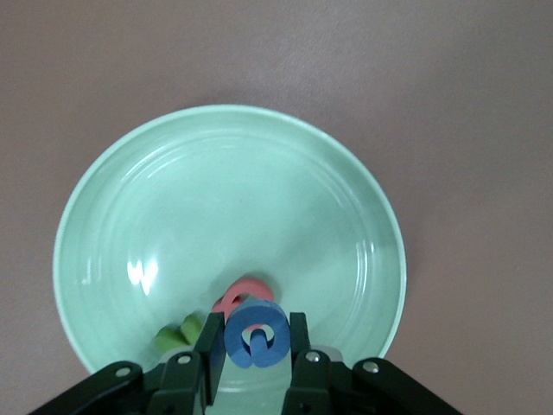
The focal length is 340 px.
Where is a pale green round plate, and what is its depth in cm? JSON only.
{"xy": [212, 194], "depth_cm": 20.1}
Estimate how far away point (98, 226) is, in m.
0.20
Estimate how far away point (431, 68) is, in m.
0.19
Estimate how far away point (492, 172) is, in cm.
20.2
